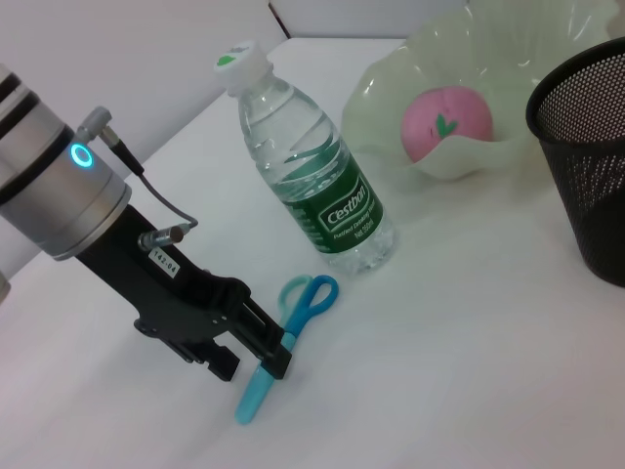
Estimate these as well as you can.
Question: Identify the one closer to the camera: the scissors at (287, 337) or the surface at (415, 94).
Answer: scissors at (287, 337)

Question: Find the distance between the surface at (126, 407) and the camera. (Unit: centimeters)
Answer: 46.3

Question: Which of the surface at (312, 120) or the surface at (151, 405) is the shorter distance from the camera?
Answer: surface at (312, 120)

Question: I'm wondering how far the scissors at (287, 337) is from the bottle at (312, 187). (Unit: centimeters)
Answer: 11.2

